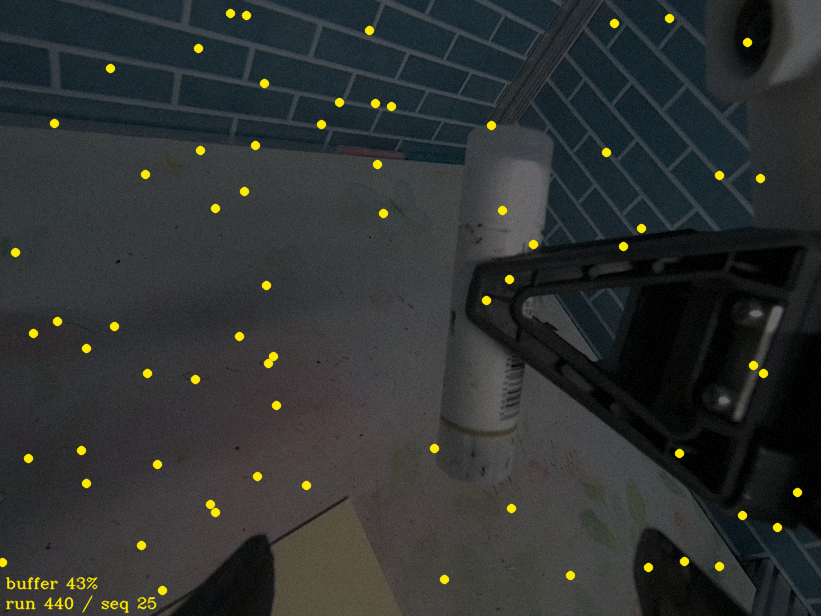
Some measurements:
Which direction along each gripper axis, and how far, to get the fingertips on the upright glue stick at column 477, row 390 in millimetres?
right 9 mm, up 10 mm, forward 41 mm
